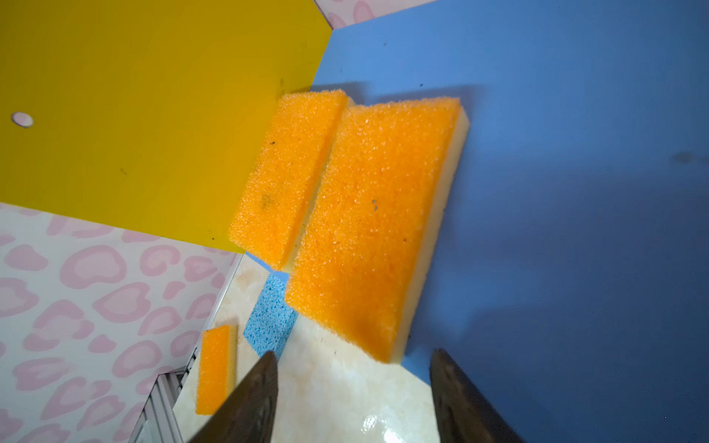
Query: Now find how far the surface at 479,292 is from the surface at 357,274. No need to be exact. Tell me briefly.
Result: Best guess: 5 cm.
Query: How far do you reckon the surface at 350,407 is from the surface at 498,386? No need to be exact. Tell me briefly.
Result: It's about 23 cm.
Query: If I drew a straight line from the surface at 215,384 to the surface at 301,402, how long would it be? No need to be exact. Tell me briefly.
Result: Approximately 16 cm.
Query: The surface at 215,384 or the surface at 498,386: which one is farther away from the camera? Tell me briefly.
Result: That would be the surface at 215,384.
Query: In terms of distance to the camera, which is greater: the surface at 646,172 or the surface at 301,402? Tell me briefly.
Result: Farther: the surface at 301,402
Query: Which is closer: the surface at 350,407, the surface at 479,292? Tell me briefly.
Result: The surface at 479,292 is closest.
